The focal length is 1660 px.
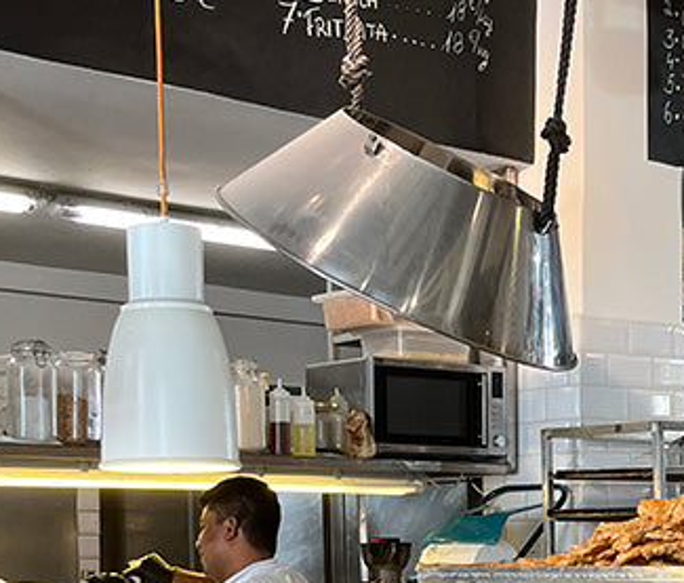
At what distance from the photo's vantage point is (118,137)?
556cm

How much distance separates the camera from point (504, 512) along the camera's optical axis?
5.55 m

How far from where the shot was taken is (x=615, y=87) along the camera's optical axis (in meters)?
5.61

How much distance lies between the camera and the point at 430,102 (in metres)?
5.42

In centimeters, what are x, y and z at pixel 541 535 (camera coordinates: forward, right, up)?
(550, 67, -82)

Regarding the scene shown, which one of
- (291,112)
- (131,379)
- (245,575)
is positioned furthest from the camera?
(291,112)

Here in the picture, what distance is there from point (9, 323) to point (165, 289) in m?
5.35

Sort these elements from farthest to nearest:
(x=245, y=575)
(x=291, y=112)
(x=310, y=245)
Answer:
1. (x=291, y=112)
2. (x=245, y=575)
3. (x=310, y=245)

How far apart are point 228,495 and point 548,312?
4.04 feet

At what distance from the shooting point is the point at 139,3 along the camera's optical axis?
4.90 m

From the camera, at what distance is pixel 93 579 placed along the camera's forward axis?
515cm

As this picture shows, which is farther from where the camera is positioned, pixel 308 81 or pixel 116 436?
pixel 308 81

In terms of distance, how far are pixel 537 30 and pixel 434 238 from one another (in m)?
3.12

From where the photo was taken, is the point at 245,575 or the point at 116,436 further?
the point at 245,575

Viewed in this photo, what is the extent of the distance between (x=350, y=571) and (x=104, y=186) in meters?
1.70

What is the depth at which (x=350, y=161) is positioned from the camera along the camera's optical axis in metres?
2.78

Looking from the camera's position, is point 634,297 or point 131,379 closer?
point 131,379

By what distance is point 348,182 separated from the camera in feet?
9.05

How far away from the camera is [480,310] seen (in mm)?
2866

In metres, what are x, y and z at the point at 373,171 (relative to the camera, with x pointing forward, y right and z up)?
(2.77, 0.05, 0.20)

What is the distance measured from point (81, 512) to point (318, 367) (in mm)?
1760

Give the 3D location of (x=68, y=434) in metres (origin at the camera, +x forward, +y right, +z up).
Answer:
(4.74, -0.76, -0.40)

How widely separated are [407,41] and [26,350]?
5.31 feet
